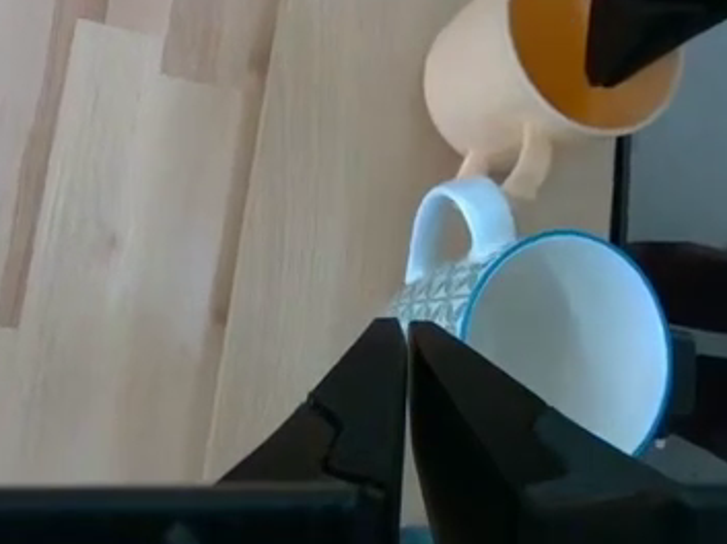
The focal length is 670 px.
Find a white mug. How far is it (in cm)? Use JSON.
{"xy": [548, 299], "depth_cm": 27.1}
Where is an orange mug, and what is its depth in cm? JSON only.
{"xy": [515, 104], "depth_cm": 27.0}
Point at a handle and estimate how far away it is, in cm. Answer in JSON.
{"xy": [470, 194], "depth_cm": 23.6}
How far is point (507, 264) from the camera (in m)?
0.246
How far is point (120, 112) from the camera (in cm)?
33.4
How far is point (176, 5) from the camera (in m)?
0.350
